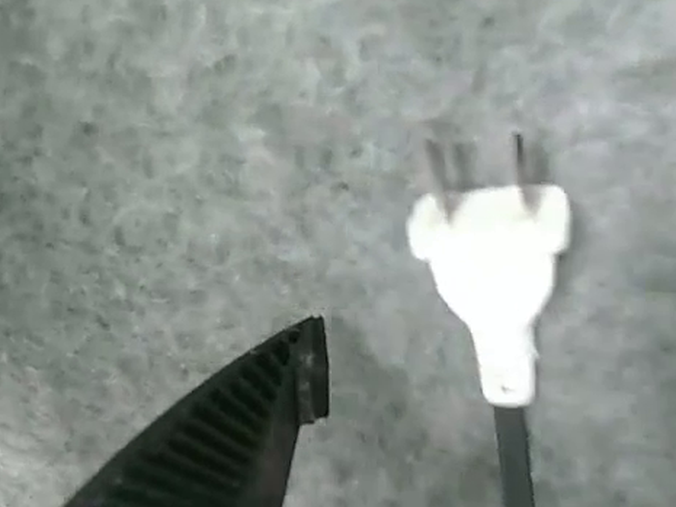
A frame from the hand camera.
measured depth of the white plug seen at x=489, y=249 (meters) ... 0.11
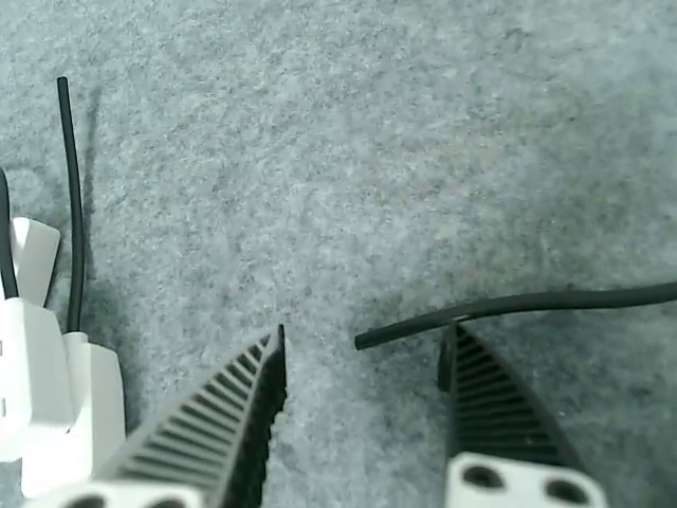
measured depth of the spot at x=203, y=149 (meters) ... 0.22
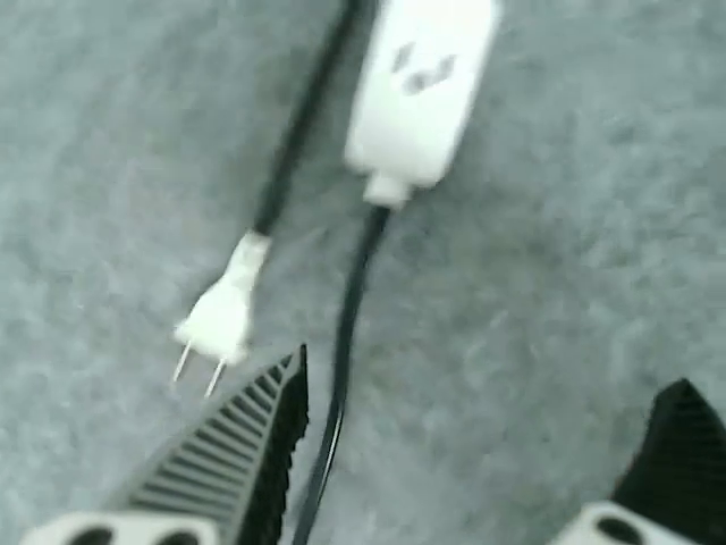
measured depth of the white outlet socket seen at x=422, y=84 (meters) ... 0.14
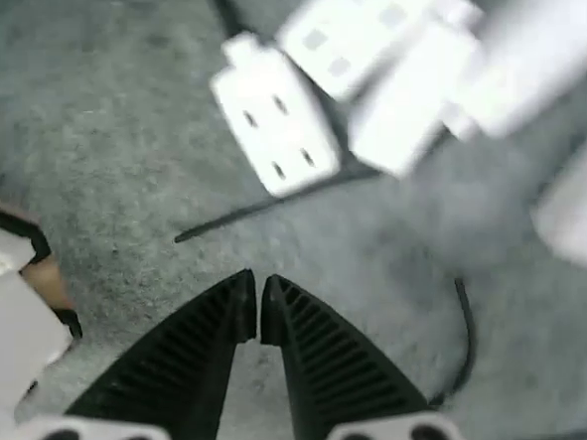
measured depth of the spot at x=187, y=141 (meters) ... 0.19
